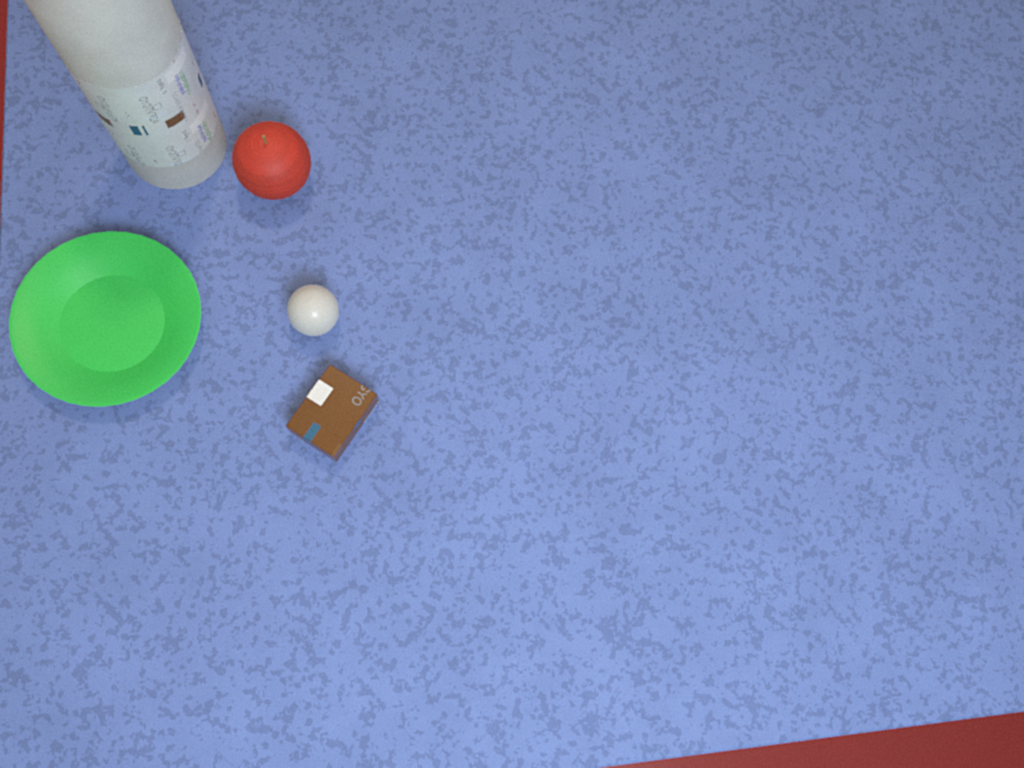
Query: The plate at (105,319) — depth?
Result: roughly 77.3 centimeters
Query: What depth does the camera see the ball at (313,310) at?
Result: roughly 75.1 centimeters
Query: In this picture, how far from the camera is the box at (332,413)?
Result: roughly 74.6 centimeters
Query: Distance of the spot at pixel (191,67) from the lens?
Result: roughly 70.8 centimeters
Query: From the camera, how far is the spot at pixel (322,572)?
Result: roughly 73.7 centimeters
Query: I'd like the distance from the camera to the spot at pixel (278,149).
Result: roughly 76.6 centimeters
